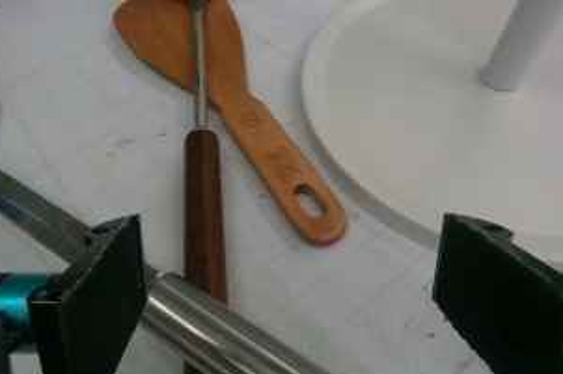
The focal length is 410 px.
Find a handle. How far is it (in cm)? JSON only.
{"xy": [295, 185], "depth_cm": 18.8}
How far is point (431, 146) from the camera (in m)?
0.19
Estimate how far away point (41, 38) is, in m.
0.28
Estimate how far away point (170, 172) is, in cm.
20.8
